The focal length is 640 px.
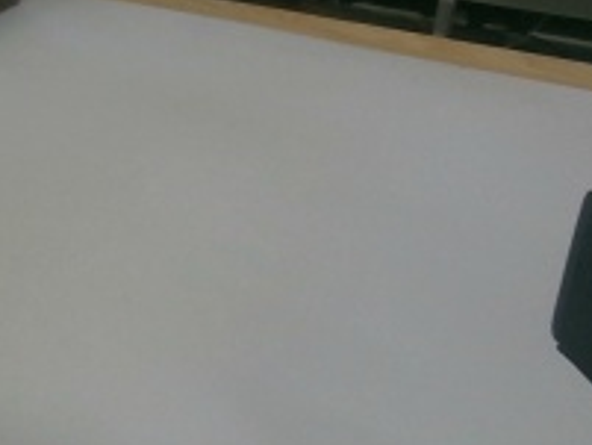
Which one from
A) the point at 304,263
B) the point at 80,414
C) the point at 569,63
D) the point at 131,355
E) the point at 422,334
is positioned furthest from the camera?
the point at 569,63

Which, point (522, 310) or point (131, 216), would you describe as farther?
point (131, 216)

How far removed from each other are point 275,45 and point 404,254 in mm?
237

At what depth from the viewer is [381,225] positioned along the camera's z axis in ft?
1.01

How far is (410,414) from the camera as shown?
0.748ft

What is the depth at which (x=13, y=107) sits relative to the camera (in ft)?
1.22

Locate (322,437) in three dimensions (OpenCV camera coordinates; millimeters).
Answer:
(7, 69, 217)

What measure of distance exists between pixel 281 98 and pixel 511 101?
13.9 centimetres

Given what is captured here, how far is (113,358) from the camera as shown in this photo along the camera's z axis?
0.762 feet

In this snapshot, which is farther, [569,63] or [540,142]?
[569,63]

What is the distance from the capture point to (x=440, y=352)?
251 millimetres

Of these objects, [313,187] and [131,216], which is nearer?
[131,216]

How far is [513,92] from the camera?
1.404ft

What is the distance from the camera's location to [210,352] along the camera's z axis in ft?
0.78

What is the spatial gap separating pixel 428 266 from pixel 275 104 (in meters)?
0.16

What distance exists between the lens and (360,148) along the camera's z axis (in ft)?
1.18

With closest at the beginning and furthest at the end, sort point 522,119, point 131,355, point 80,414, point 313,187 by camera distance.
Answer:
point 80,414 → point 131,355 → point 313,187 → point 522,119

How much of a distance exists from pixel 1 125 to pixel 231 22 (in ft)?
0.72

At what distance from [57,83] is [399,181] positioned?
22.8 centimetres

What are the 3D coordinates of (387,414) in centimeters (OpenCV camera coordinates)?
(2.9, 6.3, 22.7)

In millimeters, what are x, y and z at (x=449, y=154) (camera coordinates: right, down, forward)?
(79, -37, 361)

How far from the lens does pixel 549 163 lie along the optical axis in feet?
1.18

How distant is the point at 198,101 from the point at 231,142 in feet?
0.17
